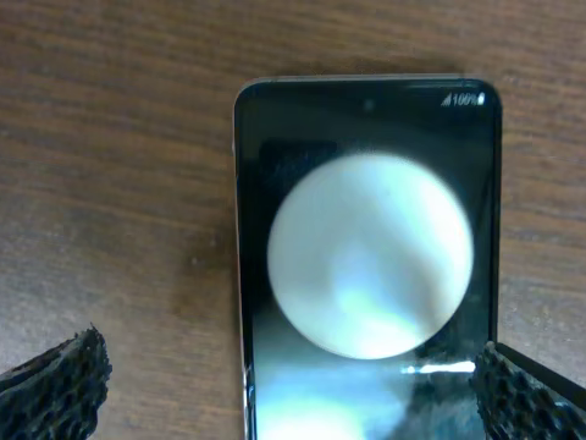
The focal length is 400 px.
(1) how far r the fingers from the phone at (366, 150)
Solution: 2.2 in away.
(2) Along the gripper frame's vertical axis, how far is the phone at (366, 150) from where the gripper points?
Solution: The gripper should go 1.7 in up.
